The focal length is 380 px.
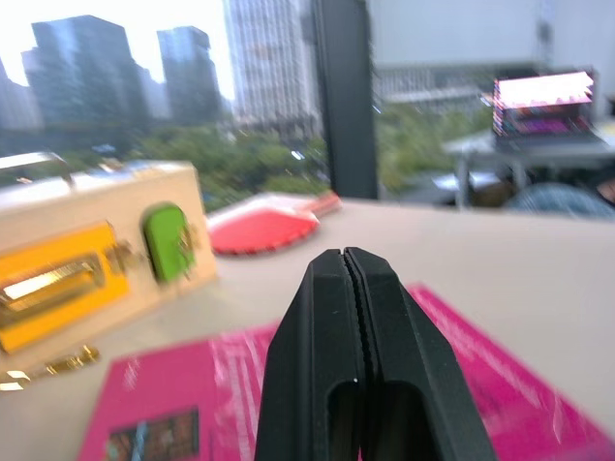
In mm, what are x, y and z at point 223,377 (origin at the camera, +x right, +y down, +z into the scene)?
(-43, 75, 193)

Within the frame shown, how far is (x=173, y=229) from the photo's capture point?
0.33 metres

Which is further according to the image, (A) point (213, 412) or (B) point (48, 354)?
(B) point (48, 354)

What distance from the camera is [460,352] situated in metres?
0.20

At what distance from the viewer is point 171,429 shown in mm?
162

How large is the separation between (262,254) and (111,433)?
29.0 centimetres

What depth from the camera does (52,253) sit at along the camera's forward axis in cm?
25.8

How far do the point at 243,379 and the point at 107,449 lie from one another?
64 millimetres

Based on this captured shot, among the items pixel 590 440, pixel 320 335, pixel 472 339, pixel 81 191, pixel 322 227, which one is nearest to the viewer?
pixel 320 335

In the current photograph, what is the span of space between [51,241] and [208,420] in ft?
0.59

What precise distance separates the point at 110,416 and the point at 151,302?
156 millimetres

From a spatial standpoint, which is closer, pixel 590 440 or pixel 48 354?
pixel 590 440

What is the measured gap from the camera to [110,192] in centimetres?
29.2

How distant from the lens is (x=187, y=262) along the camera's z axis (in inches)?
13.67

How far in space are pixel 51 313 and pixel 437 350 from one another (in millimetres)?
278

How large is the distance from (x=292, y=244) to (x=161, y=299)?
7.09 inches

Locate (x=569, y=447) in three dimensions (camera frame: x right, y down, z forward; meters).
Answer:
(0.100, 0.083, 0.143)

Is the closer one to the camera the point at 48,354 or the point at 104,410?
the point at 104,410

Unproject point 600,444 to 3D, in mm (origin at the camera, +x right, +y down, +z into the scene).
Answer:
(112, 82, 145)

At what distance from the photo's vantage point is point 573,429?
0.15 metres

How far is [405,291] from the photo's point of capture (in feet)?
0.25

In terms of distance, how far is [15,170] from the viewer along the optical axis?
0.988 ft

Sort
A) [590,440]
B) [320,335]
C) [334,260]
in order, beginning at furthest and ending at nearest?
[590,440], [334,260], [320,335]
